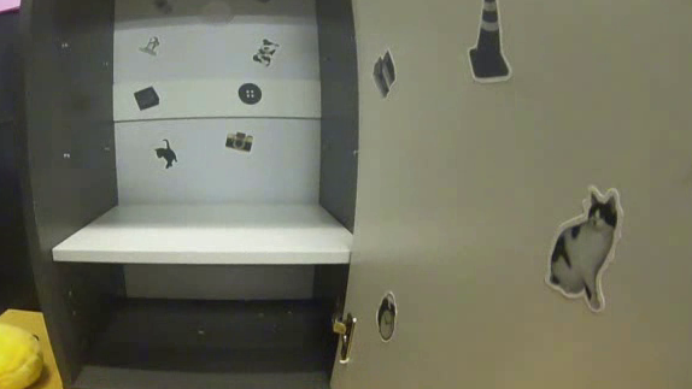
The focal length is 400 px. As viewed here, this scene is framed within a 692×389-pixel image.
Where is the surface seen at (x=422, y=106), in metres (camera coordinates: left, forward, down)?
(-0.058, 0.270, -0.071)

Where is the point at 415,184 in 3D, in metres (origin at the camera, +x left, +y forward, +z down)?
(-0.052, 0.285, -0.009)

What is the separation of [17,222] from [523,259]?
0.83 m

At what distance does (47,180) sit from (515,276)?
0.42 meters

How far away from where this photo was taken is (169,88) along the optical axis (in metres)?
0.56

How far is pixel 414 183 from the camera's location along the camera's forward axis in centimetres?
28.6

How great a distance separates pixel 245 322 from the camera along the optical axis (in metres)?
0.56

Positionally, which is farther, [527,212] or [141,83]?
[141,83]

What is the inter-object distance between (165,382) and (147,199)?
335 mm

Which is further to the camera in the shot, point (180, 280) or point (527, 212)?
point (180, 280)

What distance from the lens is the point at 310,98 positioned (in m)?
0.63

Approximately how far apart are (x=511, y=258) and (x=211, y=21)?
600 mm

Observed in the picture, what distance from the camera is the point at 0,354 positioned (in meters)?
0.35

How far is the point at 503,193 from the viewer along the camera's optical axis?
0.621 ft

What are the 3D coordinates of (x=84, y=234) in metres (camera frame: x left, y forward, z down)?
(0.302, 0.376, 0.048)

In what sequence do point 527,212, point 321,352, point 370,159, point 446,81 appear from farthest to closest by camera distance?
point 321,352, point 370,159, point 446,81, point 527,212

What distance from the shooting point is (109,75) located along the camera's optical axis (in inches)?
19.65

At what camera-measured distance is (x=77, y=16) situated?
1.225 feet

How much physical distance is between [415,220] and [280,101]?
1.357 feet

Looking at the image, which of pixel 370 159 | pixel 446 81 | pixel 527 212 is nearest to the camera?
pixel 527 212

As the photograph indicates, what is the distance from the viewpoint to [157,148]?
562 mm

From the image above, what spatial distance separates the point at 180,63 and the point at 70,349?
0.52 m
